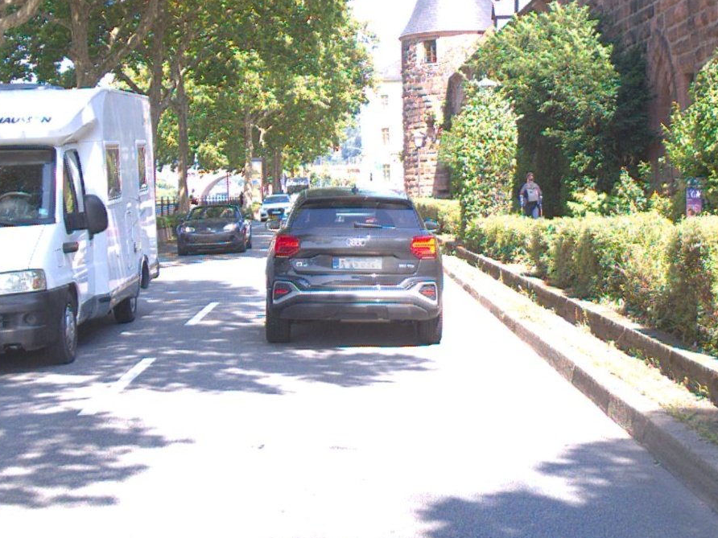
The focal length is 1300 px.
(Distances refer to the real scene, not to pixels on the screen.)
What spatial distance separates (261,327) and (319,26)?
151 feet

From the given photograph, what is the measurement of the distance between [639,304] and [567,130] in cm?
2485

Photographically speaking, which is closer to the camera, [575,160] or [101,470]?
[101,470]

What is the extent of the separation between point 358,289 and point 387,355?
25.6 inches

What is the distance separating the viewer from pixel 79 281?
12.1 meters

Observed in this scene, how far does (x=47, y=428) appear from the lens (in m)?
8.57

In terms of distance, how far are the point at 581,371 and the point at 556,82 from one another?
26569 mm

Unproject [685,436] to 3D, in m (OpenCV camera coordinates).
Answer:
(1.84, 0.90, 7.38)

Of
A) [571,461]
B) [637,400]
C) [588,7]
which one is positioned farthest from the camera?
[588,7]

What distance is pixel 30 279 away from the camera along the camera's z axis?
11.7 meters

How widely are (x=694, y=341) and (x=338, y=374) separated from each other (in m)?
2.95

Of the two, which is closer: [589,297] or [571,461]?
[571,461]

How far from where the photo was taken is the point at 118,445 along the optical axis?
7910 millimetres

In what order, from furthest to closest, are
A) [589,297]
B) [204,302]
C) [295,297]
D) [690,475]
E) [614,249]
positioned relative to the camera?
[204,302]
[589,297]
[614,249]
[295,297]
[690,475]

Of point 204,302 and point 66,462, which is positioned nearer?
point 66,462

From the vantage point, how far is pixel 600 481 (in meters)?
7.20

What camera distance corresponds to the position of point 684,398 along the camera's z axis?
28.0 feet

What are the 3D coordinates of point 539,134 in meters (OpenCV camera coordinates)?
(5.29, -3.74, 37.90)

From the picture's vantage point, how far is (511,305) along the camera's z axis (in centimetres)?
1538

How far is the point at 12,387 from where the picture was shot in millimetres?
10554

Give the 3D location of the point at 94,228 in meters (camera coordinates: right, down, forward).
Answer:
(-2.49, -0.36, 12.30)

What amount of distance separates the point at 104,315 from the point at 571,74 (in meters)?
24.8

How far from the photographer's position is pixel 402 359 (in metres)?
11.9
